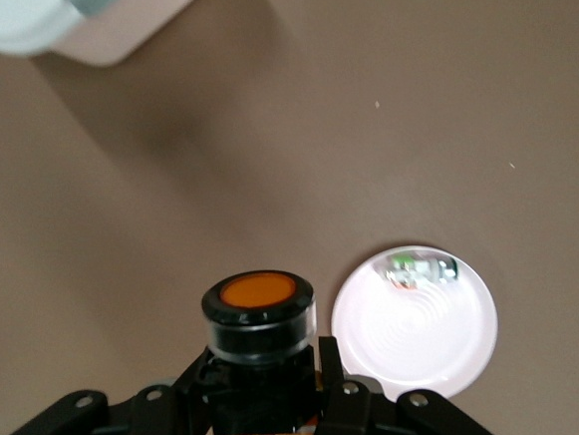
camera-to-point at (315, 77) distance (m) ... 0.431
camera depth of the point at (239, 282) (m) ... 0.137
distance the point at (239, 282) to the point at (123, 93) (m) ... 0.393
